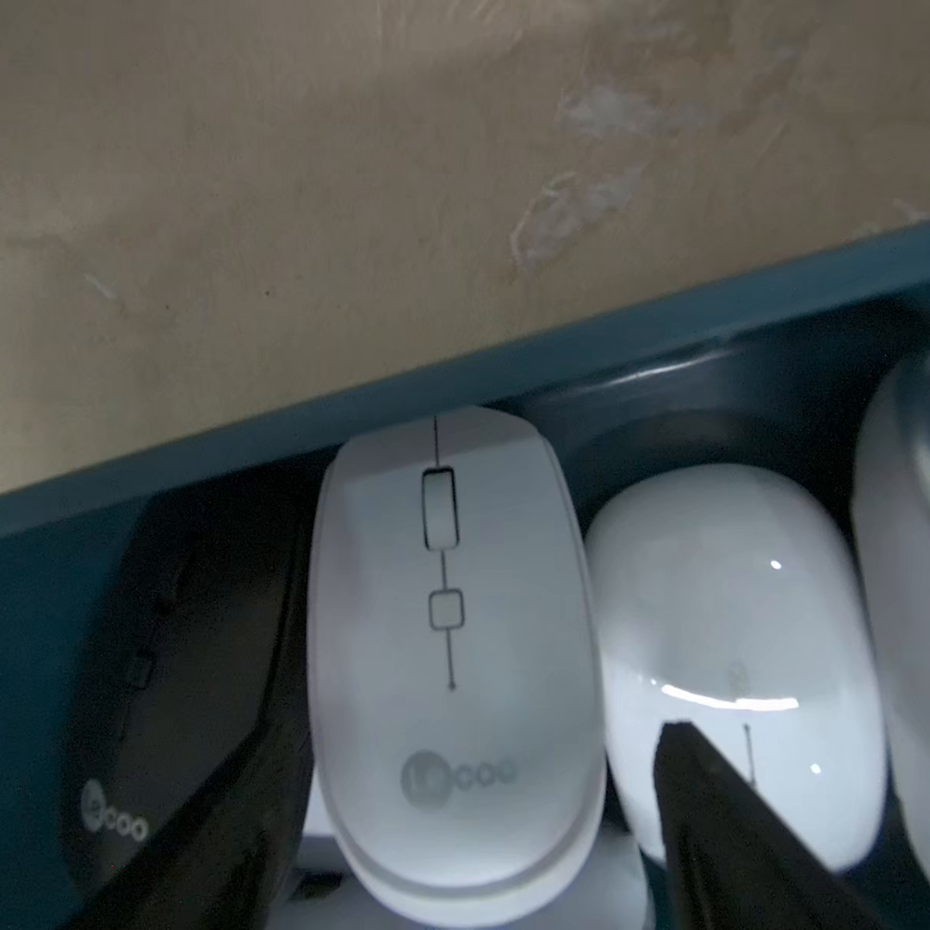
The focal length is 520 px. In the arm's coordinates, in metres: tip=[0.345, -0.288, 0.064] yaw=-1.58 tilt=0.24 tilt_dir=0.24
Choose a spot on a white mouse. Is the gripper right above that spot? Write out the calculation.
White mouse: pixel (455, 686)
Going straight down, the gripper lands at: (481, 745)
Offset right in the picture ≈ -0.005 m
Offset up in the picture ≈ 0.008 m
Picture right, in the arm's axes = (cos(yaw), sin(yaw)) = (cos(-1.58), sin(-1.58)) = (-0.009, -1.000)
Picture up, in the arm's axes = (-sin(yaw), cos(yaw)) = (1.000, -0.009)
Move = offset right × picture right + offset up × picture up = -0.005 × (-0.009, -1.000) + 0.008 × (1.000, -0.009) = (0.008, 0.005) m
Target = tip + move = (0.345, -0.288) + (0.008, 0.005) = (0.353, -0.283) m
Distance to move = √(0.008² + 0.005²) = 0.009 m
Lined up (within 0.02 m)? 0.009 < 0.02, so yes
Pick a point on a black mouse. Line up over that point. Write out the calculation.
Black mouse: pixel (197, 634)
Going straight down, the gripper lands at: (481, 745)
Offset right in the picture ≈ -0.060 m
Offset up in the picture ≈ 0.011 m
Picture right, in the arm's axes = (cos(yaw), sin(yaw)) = (cos(-1.58), sin(-1.58)) = (-0.009, -1.000)
Picture up, in the arm's axes = (-sin(yaw), cos(yaw)) = (1.000, -0.009)
Move = offset right × picture right + offset up × picture up = -0.060 × (-0.009, -1.000) + 0.011 × (1.000, -0.009) = (0.012, 0.060) m
Target = tip + move = (0.345, -0.288) + (0.012, 0.060) = (0.357, -0.228) m
Distance to move = √(0.012² + 0.060²) = 0.061 m
Already lined up (within 0.02 m)? 0.061 ≥ 0.02, so no
